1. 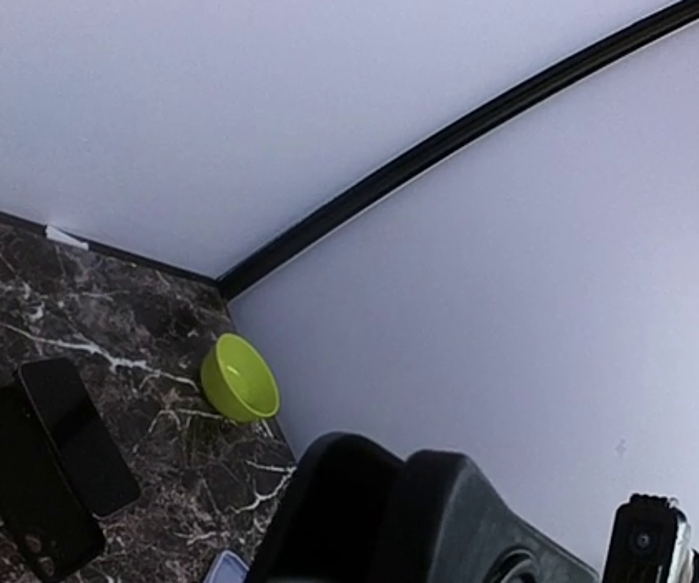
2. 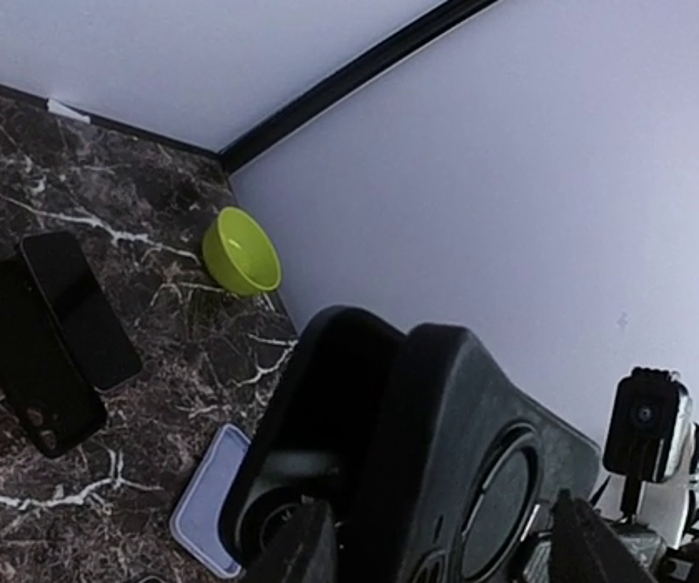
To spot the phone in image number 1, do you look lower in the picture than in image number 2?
yes
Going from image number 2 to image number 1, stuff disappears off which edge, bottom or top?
bottom
